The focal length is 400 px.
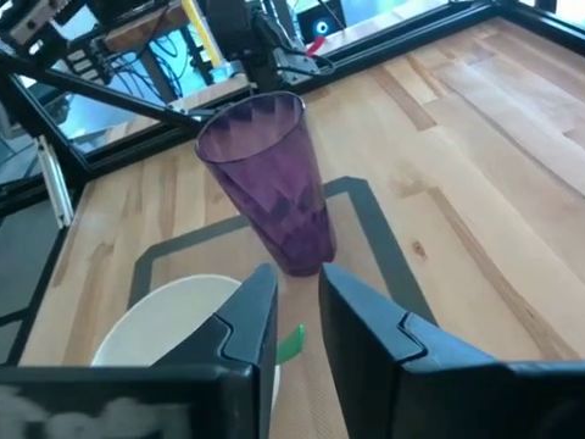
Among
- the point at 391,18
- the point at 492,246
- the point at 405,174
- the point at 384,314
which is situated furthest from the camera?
the point at 391,18

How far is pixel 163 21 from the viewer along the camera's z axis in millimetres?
1481

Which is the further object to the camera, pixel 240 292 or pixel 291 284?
pixel 291 284

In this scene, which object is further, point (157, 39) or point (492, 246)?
point (157, 39)

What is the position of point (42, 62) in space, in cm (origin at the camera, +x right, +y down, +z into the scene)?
(-35.7, -22.3, 53.9)

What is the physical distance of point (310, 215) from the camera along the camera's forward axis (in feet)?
1.094

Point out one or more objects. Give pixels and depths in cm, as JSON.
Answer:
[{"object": "bowl", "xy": [178, 323], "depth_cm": 33.4}, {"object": "cup", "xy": [269, 183], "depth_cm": 29.1}]

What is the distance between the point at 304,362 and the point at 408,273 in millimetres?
118

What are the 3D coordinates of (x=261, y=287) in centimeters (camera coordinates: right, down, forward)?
(-0.7, 1.5, 8.9)

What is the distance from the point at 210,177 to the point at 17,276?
2.175 metres

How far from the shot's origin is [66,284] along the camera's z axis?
496 mm

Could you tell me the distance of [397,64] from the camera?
0.607 metres

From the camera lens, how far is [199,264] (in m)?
0.444

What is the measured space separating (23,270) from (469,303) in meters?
2.499

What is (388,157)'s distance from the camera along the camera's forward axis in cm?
46.8

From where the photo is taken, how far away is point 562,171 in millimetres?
378

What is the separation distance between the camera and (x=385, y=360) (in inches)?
2.58

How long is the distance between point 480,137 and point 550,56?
0.169 m
